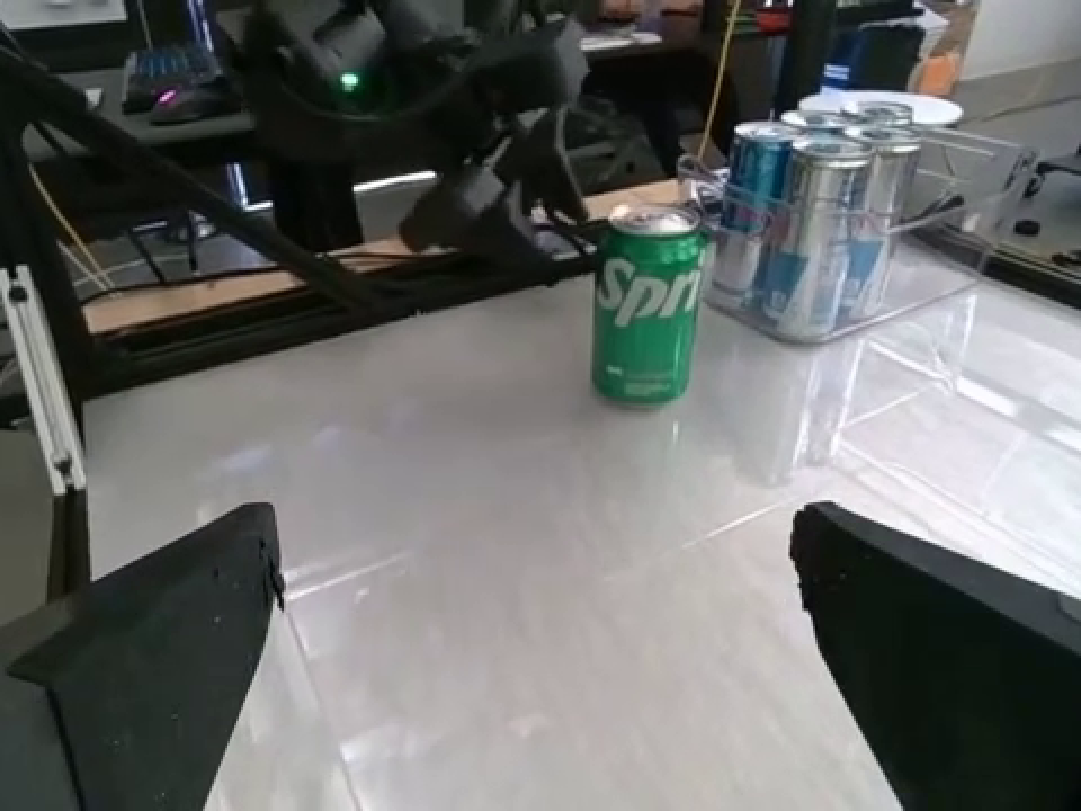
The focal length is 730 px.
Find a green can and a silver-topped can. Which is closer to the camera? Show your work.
Green can: at (647, 284), depth ≈ 43.1 cm
Silver-topped can: at (807, 266), depth ≈ 52.0 cm
Compare the depths: 43.1 < 52.0
Closer: green can
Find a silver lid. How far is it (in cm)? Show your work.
Position in the image: (647, 221)
Edges: (611, 220), (699, 220)
Span in pixels = 699 − 611 = 88 px
Real span ≈ 5.3 cm
Depth = focal length × real span ÷ span in pixels = 730 × 5.3 ÷ 88 = 44.0 cm
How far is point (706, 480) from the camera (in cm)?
42.7
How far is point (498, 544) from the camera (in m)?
0.39
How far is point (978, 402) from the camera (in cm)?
48.0
